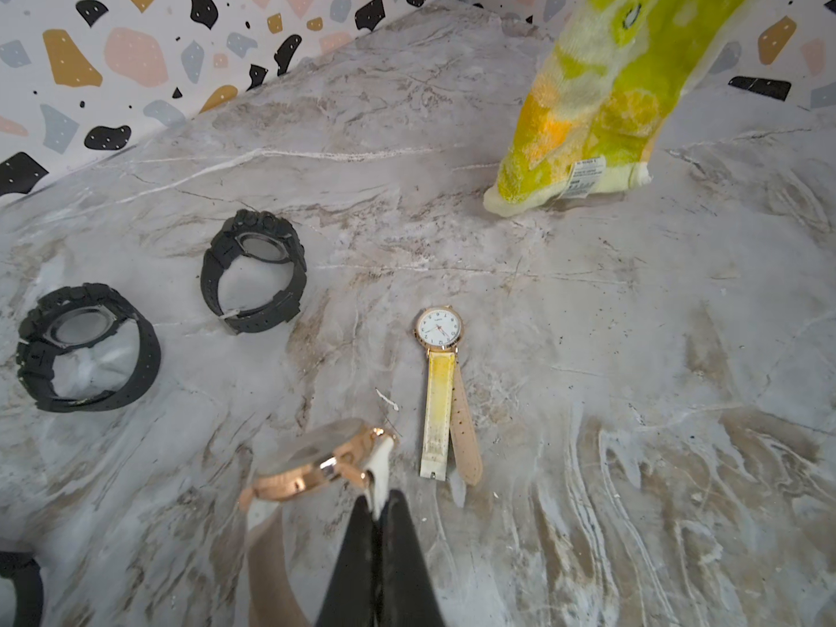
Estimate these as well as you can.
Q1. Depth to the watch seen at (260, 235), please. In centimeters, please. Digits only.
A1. 27.3

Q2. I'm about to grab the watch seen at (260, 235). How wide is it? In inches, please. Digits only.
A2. 3.0

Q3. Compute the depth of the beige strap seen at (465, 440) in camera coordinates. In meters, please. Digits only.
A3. 0.222

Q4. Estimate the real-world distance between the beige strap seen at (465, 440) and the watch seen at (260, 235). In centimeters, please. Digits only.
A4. 18.3

